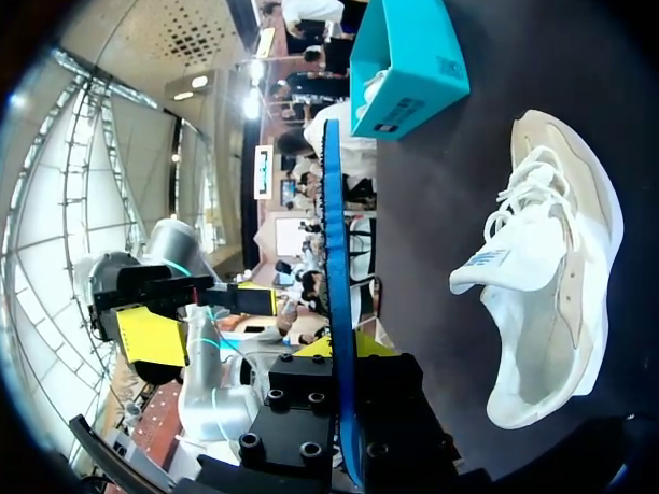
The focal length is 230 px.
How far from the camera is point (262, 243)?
19.887ft

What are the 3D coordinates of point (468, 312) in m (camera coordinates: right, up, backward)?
(0.229, -0.110, -0.313)

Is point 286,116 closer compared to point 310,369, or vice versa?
point 310,369

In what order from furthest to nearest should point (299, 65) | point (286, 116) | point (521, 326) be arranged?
point (286, 116), point (299, 65), point (521, 326)

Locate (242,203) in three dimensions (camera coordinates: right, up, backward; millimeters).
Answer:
(-2548, 1255, -6230)

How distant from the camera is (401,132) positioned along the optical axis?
0.519 metres

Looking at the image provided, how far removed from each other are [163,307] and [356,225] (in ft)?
4.271

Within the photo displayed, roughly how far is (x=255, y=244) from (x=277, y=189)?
181.1 cm

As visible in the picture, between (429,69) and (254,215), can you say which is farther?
(254,215)

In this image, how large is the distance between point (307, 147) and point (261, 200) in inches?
205.49

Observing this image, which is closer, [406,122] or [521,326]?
[521,326]

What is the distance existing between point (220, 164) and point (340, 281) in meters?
6.661

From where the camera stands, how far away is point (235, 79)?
4.359 meters

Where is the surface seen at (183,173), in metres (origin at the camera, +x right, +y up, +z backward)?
(-3.946, 1.949, -4.948)

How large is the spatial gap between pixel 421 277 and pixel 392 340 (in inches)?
12.50

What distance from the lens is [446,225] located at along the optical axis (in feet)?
1.275

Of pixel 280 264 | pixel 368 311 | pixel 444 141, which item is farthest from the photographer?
pixel 280 264

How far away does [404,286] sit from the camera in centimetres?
60.8

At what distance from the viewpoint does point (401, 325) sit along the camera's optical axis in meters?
0.628

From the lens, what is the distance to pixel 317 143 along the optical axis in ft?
3.572

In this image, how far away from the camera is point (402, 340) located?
61.0 cm

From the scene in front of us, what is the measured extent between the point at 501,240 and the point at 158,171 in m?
5.975

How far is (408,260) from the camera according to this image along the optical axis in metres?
0.578
